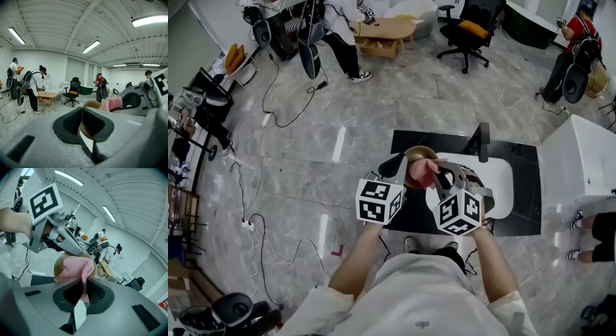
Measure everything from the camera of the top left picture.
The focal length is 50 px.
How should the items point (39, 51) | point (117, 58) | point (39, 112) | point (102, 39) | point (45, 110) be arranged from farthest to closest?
point (117, 58), point (39, 51), point (102, 39), point (45, 110), point (39, 112)

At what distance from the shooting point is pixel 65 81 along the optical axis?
3159 mm

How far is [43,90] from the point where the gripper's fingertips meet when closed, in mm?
1600

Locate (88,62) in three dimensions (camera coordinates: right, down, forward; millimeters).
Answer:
(347, -1767, 3864)

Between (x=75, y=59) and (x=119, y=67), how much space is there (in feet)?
13.89

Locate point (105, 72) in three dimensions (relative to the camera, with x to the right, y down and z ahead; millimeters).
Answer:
(2314, -1255, 4945)

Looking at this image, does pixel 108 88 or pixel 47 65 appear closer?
pixel 47 65

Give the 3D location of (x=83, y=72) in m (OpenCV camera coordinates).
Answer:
(-0.036, -0.934, 3.890)

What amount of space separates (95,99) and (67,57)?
10.826 feet

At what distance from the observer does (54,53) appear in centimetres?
253.0

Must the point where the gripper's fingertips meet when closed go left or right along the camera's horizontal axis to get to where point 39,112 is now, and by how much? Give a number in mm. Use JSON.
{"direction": "left", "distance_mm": 1367}

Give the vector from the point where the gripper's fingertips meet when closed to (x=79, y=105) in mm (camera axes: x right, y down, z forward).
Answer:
(-200, 873, 1912)

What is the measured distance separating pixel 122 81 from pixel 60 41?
5601mm

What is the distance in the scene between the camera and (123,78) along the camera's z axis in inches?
157.18

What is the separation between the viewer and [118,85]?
14.517ft

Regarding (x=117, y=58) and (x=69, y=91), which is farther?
(x=117, y=58)

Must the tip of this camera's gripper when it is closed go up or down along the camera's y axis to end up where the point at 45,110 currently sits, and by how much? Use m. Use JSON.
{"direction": "down", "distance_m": 0.842}

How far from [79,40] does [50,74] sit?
7.917 feet

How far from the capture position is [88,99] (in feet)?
9.01

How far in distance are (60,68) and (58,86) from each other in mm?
1183

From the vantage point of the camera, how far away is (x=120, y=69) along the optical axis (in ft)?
13.29

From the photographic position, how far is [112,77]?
489.3 centimetres

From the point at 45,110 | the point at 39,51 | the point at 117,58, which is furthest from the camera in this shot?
the point at 117,58

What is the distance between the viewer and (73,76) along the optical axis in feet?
11.42

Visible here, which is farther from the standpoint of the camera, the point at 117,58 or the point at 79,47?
the point at 117,58

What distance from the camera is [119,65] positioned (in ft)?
11.00

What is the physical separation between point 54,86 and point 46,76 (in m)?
0.79
